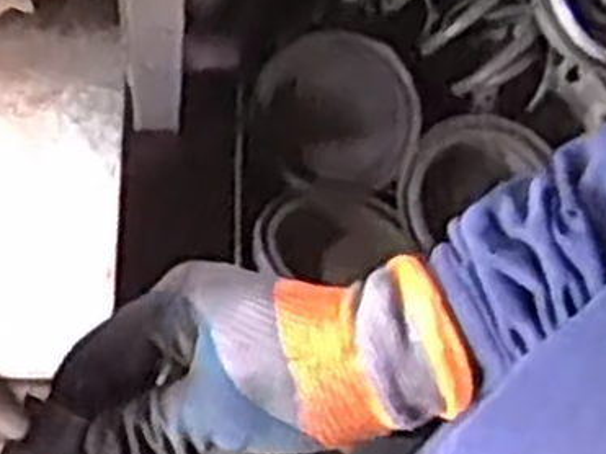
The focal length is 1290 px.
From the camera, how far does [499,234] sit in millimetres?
484

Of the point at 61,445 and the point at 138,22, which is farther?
the point at 138,22

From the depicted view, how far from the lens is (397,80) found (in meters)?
1.526

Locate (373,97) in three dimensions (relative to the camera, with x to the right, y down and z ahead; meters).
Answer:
(0.082, -0.152, 1.518)

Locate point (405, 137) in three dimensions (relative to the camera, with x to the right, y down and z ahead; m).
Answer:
(0.120, -0.104, 1.521)

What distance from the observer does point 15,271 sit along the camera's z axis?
134.4cm

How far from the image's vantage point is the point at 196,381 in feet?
1.585

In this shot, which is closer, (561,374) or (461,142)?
(561,374)

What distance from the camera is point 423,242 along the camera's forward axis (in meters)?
1.460

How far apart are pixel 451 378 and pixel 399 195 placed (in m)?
0.994

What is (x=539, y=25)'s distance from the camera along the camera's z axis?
60.12 inches

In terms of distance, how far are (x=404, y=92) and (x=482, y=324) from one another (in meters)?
1.061

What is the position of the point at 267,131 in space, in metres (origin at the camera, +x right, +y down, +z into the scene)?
(-0.042, -0.111, 1.490)

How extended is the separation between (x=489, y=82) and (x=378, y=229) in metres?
0.253

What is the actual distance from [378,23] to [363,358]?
1.132 metres

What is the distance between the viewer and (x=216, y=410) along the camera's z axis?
0.474m

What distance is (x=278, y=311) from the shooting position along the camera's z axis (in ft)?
1.578

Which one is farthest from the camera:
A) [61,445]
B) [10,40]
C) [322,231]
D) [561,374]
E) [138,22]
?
[10,40]

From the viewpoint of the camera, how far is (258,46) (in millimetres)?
1611

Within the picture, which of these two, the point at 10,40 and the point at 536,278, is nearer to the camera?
the point at 536,278

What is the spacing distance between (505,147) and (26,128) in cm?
55.0

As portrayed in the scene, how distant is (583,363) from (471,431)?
4.7cm

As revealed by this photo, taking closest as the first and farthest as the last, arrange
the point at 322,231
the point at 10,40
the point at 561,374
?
the point at 561,374
the point at 322,231
the point at 10,40
